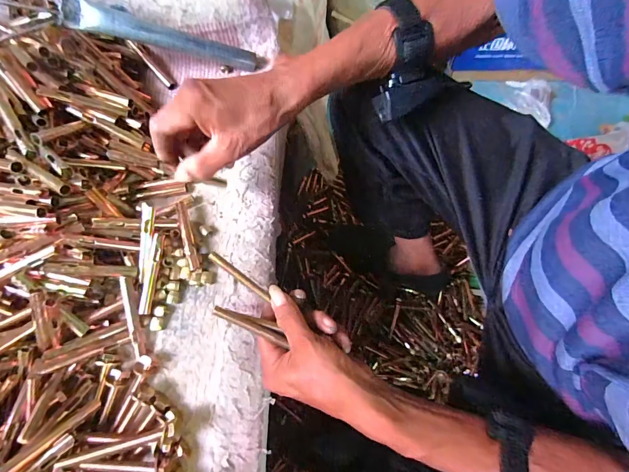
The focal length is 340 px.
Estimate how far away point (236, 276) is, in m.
0.327
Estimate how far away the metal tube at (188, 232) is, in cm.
37.7
